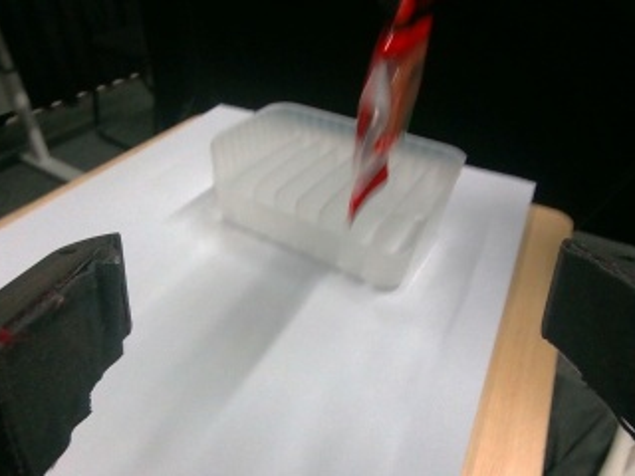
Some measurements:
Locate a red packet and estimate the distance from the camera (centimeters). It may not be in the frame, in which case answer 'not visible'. (x=383, y=98), 23 cm
